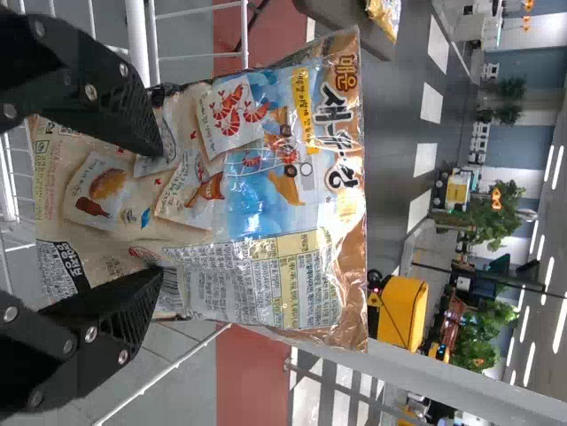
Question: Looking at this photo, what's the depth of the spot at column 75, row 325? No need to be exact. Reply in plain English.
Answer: Roughly 11 cm.

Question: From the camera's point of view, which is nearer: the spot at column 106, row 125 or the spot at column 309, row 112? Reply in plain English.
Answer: The closer one is the spot at column 106, row 125.

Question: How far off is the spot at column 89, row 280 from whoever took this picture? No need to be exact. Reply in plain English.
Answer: The depth is 19 cm.

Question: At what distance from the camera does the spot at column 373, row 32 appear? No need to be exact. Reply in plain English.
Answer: About 112 cm.

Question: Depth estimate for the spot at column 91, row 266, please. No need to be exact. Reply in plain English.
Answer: The camera is 19 cm from the spot at column 91, row 266.

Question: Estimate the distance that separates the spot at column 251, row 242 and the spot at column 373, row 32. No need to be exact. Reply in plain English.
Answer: About 116 cm, straight-line.

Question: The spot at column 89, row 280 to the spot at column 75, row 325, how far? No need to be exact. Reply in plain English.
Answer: About 9 cm apart.

